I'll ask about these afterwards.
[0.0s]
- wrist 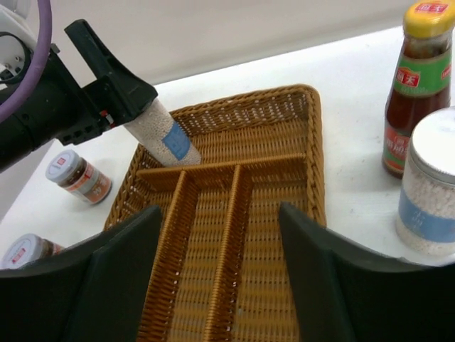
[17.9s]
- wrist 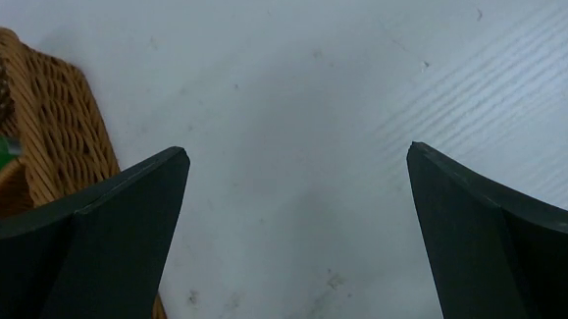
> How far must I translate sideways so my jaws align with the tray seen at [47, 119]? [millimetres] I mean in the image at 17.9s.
175 millimeters left
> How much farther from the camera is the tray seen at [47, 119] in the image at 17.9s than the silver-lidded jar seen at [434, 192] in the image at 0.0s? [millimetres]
71 millimeters
